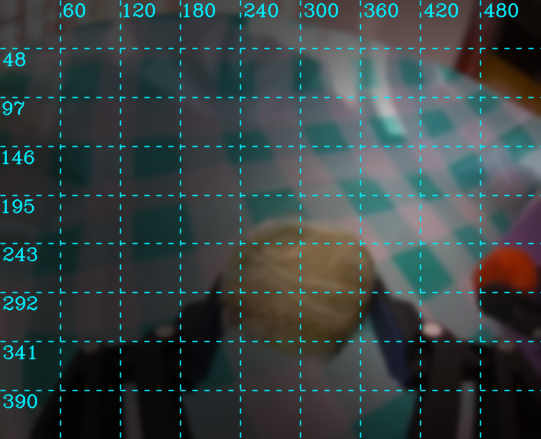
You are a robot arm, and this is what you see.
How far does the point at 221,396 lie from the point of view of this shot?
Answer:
0.142 meters
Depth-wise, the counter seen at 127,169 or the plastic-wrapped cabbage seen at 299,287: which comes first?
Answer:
The plastic-wrapped cabbage
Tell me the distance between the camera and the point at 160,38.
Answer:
0.271 meters
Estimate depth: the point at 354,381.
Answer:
0.155 meters
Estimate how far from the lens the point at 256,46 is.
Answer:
0.321 meters
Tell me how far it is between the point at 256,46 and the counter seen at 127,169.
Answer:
0.238 meters
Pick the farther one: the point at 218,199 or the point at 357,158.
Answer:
The point at 357,158
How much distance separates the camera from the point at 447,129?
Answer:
0.372 meters
